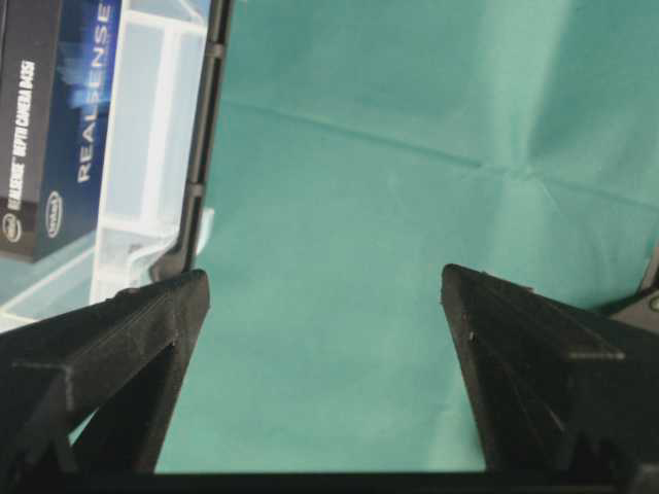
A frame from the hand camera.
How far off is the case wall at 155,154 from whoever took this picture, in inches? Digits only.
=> 9.0
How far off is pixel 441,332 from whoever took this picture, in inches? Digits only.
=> 16.2
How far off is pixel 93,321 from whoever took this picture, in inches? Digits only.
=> 4.4
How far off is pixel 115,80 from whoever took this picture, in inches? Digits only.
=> 8.7
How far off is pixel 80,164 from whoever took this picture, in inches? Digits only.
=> 12.1
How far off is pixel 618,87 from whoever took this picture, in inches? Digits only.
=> 14.6
